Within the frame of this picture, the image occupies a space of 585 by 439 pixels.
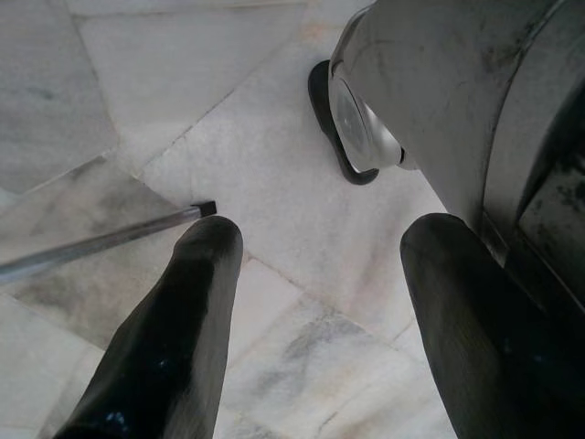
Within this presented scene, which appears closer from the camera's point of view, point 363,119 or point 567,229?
point 567,229

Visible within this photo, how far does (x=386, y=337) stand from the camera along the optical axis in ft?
2.11

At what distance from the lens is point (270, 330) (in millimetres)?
631

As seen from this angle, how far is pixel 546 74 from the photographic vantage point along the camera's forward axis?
0.06 meters

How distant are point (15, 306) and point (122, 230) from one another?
0.32 metres

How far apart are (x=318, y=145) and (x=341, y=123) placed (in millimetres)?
276

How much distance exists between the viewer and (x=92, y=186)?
0.56 m

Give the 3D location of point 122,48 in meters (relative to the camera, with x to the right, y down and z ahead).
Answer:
(-0.247, -0.243, 0.510)

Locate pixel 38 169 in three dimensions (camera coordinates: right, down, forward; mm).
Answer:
(-392, -80, 549)

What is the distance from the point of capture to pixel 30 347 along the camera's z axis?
2.057ft

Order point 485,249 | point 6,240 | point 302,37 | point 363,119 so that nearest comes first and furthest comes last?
point 485,249 < point 363,119 < point 302,37 < point 6,240

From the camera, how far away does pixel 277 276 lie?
60.6cm

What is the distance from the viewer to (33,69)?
1.686 ft

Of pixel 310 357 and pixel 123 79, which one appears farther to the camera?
pixel 310 357

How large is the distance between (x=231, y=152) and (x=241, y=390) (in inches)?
16.48

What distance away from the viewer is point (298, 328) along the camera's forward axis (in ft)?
2.07

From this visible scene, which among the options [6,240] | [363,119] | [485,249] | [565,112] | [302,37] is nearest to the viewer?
[565,112]

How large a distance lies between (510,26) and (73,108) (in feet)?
1.98

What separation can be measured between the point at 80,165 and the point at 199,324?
586 mm

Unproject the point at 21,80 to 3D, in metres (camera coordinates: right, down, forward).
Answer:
(-0.395, -0.202, 0.517)

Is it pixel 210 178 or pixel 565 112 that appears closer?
pixel 565 112

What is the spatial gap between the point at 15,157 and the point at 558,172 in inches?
26.62

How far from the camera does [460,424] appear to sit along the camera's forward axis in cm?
7.5
